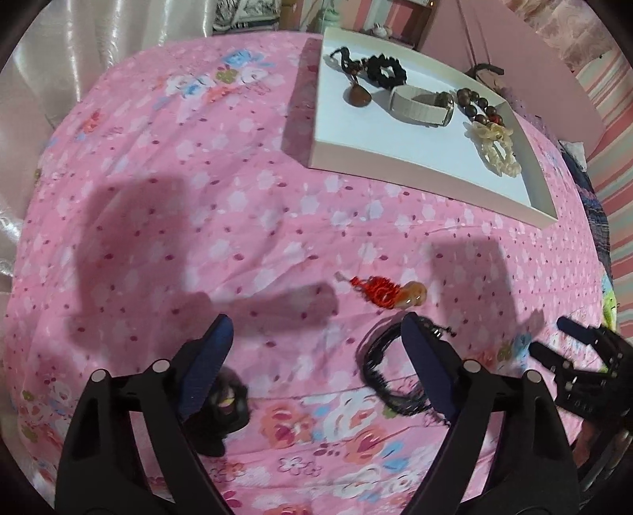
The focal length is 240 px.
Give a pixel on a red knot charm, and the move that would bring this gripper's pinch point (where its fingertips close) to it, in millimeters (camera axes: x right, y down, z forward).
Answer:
(386, 293), offset (49, -7, 34)

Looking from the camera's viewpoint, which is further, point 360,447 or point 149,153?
point 149,153

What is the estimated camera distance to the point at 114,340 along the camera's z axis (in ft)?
0.398

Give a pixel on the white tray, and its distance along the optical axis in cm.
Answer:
(419, 170), 17.2 cm

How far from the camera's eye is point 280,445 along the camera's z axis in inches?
4.90

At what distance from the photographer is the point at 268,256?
0.160 m

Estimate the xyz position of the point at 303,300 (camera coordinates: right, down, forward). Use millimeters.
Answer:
(-9, 31, 156)

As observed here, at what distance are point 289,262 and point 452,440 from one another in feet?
0.454

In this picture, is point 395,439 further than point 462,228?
No

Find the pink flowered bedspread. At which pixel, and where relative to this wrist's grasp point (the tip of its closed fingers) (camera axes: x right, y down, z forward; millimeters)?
[166, 206], offset (-112, -70, 25)

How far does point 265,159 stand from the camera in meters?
0.181

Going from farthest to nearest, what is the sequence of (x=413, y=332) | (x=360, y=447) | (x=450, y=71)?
1. (x=450, y=71)
2. (x=360, y=447)
3. (x=413, y=332)

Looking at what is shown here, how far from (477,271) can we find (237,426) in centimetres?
22.4

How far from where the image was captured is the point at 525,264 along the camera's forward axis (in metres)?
0.206

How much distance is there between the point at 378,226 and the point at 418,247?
0.037 m

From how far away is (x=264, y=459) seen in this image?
11.9cm

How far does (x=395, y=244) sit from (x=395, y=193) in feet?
0.152

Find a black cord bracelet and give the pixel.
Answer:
(386,376)

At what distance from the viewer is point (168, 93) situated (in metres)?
0.177

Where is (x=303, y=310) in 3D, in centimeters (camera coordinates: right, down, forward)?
(-0.8, 3.7, 15.5)

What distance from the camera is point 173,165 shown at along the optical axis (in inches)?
6.20
